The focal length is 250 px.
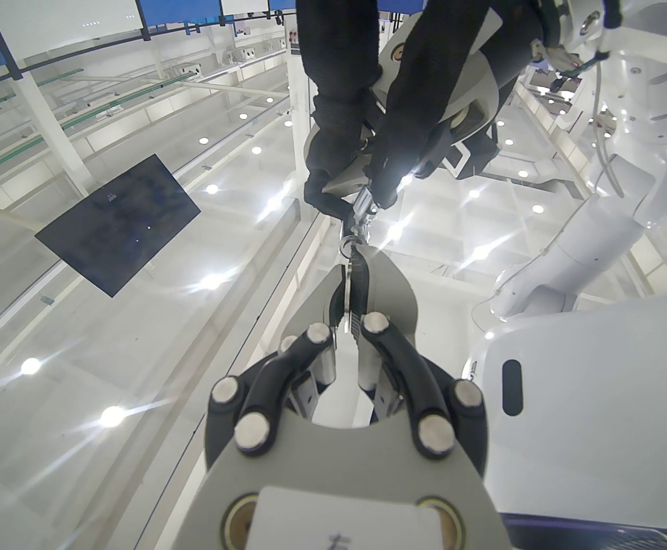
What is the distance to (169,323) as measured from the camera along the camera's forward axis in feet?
11.708

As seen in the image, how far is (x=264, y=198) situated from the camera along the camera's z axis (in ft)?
15.930

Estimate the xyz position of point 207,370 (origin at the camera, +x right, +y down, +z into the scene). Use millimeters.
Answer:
(-1939, 1657, 3746)

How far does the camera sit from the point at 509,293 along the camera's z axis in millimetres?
431

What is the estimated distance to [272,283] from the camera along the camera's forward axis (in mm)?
4460

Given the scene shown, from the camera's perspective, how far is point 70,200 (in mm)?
3547

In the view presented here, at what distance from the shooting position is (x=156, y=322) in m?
3.529

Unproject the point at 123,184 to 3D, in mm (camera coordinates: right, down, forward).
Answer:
(-2526, -925, 2863)

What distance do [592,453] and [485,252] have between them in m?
5.141

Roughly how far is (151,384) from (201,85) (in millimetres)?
5445

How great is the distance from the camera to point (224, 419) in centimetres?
6.8

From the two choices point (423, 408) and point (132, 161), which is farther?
point (132, 161)

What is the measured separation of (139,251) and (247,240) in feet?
5.375

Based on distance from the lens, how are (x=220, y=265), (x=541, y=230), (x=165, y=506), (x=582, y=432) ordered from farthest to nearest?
1. (x=541, y=230)
2. (x=220, y=265)
3. (x=165, y=506)
4. (x=582, y=432)

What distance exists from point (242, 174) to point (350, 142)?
217.50 inches

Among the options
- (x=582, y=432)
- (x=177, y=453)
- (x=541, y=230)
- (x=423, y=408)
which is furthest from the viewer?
(x=541, y=230)

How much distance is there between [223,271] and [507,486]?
4.312 m

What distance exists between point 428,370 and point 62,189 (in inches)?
215.13

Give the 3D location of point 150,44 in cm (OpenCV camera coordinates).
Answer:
(-322.4, -380.5, 403.4)

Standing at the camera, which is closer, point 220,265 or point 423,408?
point 423,408

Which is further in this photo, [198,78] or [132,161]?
[198,78]

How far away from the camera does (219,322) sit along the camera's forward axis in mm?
3906

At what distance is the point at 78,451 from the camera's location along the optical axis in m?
2.633
